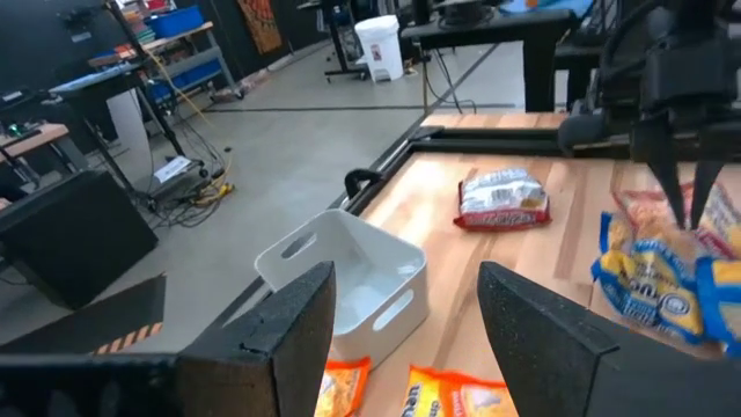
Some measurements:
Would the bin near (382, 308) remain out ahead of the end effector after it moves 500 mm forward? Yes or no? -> no
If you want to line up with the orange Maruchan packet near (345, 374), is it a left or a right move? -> Going by the photo, left.
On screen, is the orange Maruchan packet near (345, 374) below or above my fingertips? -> The orange Maruchan packet near (345, 374) appears below the fingertips in the 2D image.
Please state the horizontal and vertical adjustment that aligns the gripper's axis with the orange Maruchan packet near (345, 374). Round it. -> Go 4 cm to the left and 22 cm down.
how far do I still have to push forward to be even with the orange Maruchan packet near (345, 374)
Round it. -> 20 cm more.
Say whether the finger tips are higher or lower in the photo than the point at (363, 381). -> In the photo, the finger tips appear higher than the point at (363, 381).
